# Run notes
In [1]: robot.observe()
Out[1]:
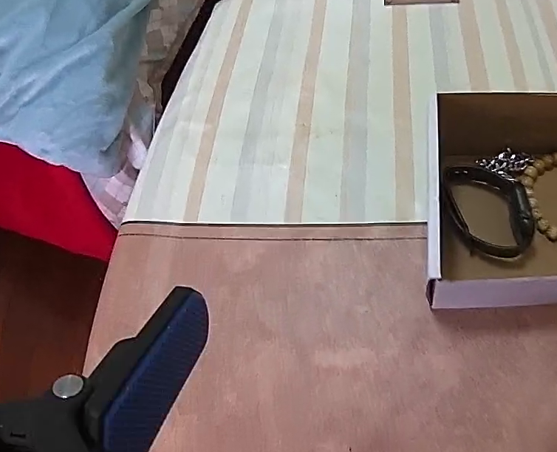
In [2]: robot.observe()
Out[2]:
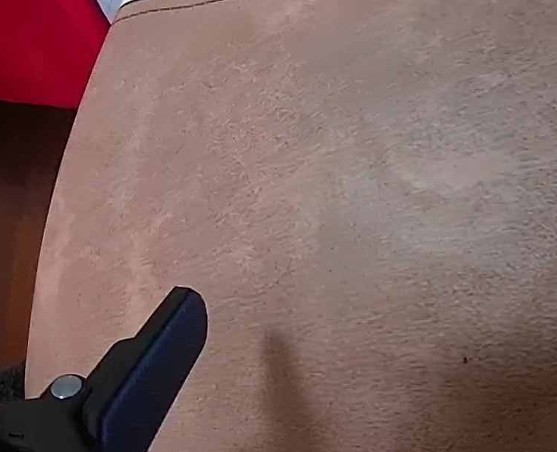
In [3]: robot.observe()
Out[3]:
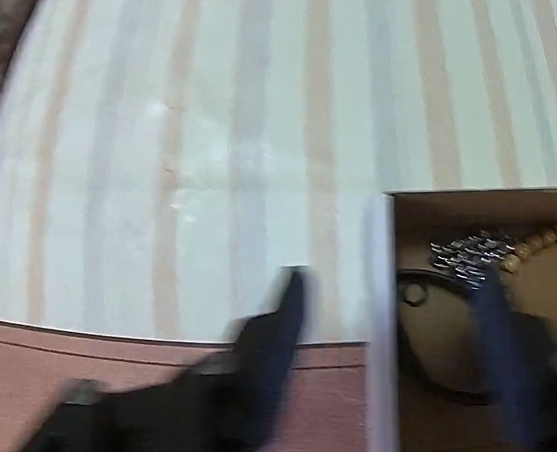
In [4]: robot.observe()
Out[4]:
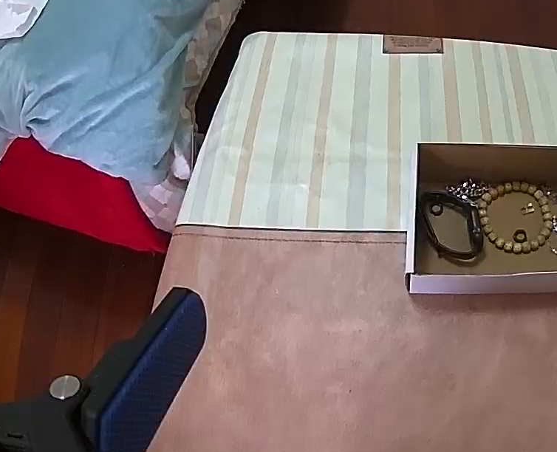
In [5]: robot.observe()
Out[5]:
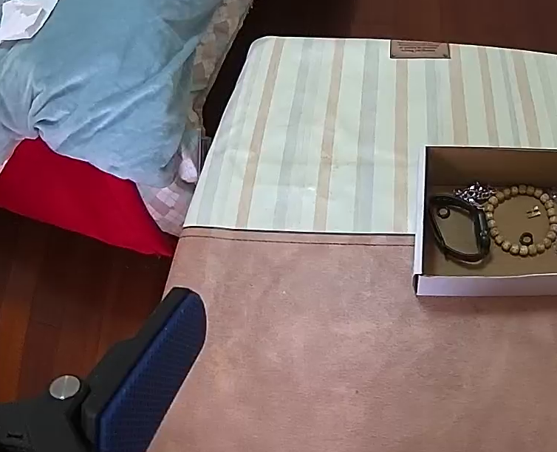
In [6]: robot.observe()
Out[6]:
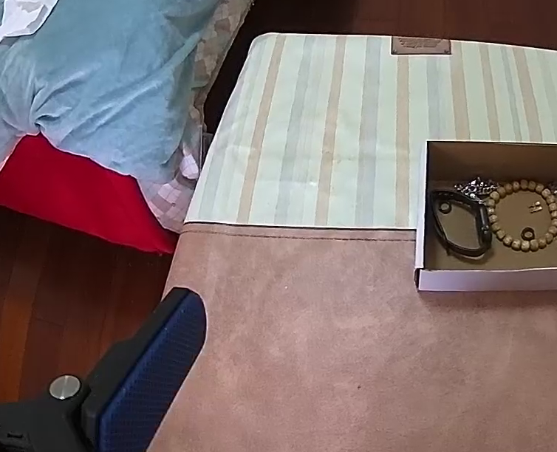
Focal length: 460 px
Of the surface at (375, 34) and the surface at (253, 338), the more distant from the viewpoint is the surface at (375, 34).
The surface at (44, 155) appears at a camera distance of 60.2cm.
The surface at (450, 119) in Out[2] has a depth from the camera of 13.8cm.
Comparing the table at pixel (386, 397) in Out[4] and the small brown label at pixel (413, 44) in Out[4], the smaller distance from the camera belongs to the table.
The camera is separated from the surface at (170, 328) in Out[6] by 9.8cm.
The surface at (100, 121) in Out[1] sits 40.1cm from the camera.
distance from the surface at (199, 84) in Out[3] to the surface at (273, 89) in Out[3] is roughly 4.3cm
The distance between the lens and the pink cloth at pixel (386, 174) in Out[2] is 14.5cm.
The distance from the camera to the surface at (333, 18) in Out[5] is 117.8cm.
